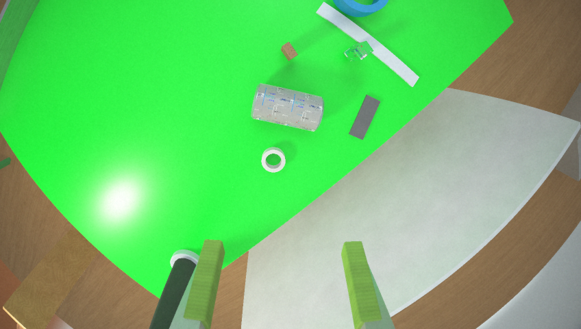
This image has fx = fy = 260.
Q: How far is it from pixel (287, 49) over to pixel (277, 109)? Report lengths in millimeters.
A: 102 mm.
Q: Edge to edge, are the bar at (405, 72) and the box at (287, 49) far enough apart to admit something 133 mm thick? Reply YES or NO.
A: NO.
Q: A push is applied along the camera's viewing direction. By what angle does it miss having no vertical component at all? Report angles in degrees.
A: 69 deg.
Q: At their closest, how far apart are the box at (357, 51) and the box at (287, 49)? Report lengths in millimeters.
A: 94 mm.
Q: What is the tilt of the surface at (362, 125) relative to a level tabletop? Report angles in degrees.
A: 0 deg.
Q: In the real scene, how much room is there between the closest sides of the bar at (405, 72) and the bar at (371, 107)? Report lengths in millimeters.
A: 70 mm.
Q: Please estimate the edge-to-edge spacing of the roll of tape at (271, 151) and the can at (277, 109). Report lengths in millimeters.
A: 56 mm.
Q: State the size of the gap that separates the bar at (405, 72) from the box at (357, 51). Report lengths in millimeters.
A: 8 mm.
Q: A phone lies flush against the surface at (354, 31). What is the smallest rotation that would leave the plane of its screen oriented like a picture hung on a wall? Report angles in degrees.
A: 90 deg.
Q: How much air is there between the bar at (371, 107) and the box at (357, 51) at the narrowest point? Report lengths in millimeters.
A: 74 mm.
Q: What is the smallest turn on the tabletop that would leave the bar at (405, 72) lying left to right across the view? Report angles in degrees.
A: 33 deg.
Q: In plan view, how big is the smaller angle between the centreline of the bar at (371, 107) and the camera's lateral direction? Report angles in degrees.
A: 68 deg.
